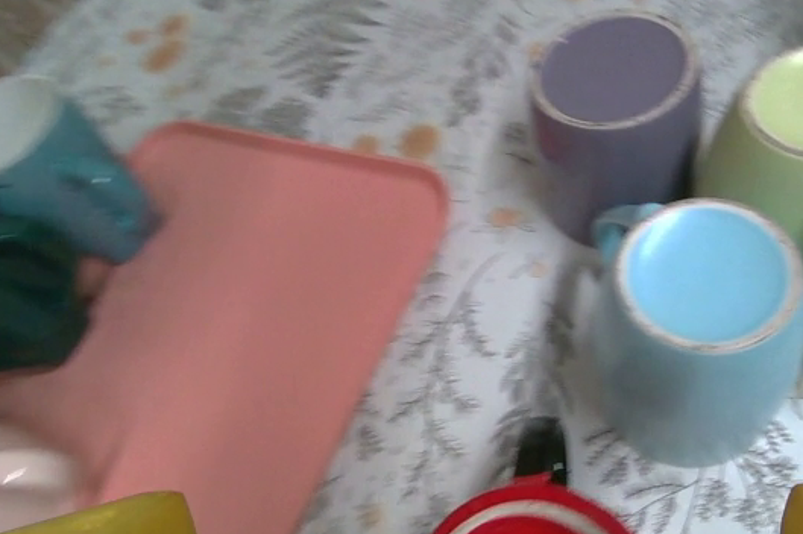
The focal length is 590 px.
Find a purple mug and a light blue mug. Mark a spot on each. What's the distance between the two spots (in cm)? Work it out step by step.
Purple mug: at (615, 90), depth ≈ 25.6 cm
Light blue mug: at (700, 328), depth ≈ 18.1 cm
Difference in the image plane ≈ 10.0 cm
Depth difference = 25.6 - 18.1 = 7.5 cm
Straight-line distance = √(difference in the image plane² + depth difference²) = √(10.0² + 7.5²) = 12.5 cm
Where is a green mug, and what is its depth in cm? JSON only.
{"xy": [35, 313], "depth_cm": 33.3}
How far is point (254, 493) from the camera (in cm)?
29.9
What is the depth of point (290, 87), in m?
0.448
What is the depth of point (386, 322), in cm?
32.8
